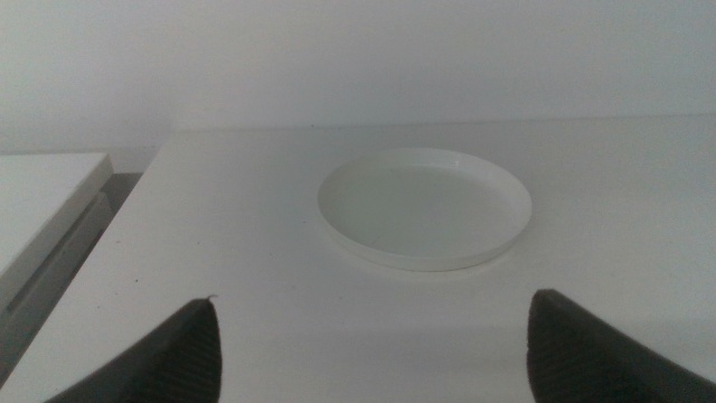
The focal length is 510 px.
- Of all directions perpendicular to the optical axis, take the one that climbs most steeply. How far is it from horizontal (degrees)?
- 59°.
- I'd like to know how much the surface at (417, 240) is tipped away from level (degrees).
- 1°.
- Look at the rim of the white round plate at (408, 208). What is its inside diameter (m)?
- 0.17 metres.
